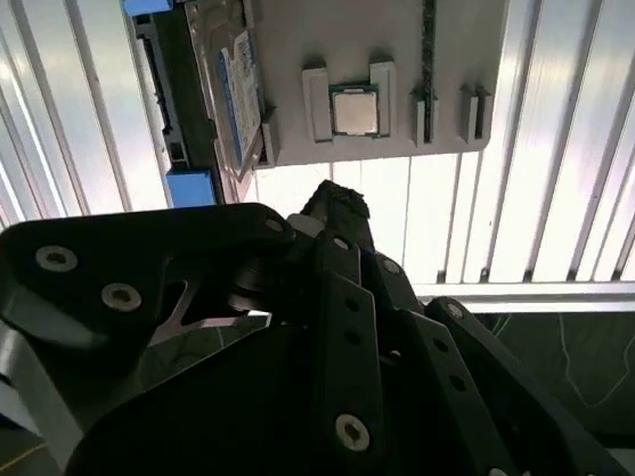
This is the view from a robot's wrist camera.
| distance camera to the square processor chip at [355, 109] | 327 mm. |
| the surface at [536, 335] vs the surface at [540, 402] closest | The surface at [540, 402]. |
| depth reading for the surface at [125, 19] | 313 mm. |
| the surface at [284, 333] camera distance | 91 mm. |
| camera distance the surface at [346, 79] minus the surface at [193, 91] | 137 mm. |
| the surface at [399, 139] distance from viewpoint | 345 mm. |
